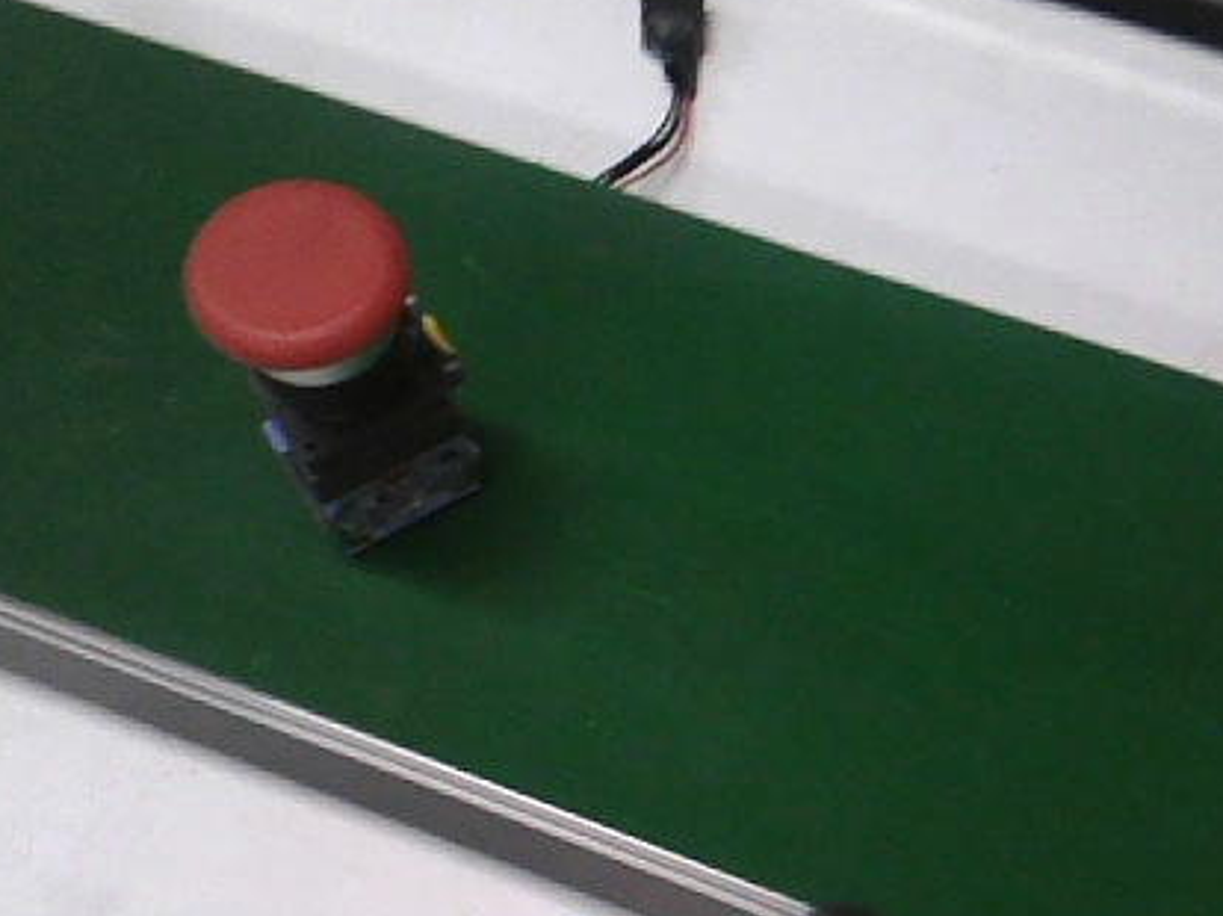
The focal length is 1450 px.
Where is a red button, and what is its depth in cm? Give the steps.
Pixel: (296, 273)
Edges: (184, 274), (409, 274)
Size in pixels = 409 - 184 = 225 px
True size ≈ 3.5 cm
Distance = focal length * true size / size in pixels = 1450 * 3.5 / 225 = 22.6 cm
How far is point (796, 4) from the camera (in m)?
0.462
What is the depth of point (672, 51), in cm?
44.2
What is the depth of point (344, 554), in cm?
30.7
